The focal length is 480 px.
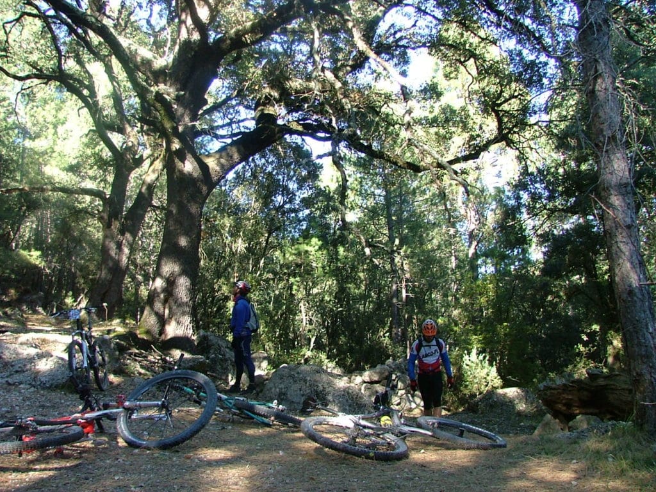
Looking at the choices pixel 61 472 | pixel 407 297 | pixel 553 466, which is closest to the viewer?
pixel 61 472

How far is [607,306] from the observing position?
54.5 feet

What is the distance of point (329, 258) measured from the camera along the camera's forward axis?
1457 cm

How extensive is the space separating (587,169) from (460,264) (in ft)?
43.6

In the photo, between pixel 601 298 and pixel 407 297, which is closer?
pixel 601 298

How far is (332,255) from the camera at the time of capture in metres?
14.6

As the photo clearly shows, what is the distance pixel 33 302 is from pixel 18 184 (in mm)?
7466

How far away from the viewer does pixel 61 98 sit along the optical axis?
23.0 m

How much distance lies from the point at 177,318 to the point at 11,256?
17.8m

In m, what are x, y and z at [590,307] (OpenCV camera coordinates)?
(9.75, 2.29, 17.92)

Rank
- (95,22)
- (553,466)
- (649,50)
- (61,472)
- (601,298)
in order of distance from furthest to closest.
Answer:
(601,298) > (95,22) > (649,50) > (553,466) > (61,472)

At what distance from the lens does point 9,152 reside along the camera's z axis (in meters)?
26.3

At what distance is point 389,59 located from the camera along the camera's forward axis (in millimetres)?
13062

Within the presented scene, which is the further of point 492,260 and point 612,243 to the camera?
point 492,260

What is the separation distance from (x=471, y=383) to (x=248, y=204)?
931 centimetres

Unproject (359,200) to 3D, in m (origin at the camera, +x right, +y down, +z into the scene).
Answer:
(1.48, -2.11, 22.62)

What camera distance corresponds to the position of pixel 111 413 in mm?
4488

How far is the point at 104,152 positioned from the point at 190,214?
17.7 m

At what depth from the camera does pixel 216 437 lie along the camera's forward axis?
543cm

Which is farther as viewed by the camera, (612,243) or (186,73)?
(186,73)

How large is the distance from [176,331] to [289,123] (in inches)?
227

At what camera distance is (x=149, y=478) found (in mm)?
3672

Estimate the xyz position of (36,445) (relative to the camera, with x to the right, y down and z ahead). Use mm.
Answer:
(-2143, 1466, 3549)
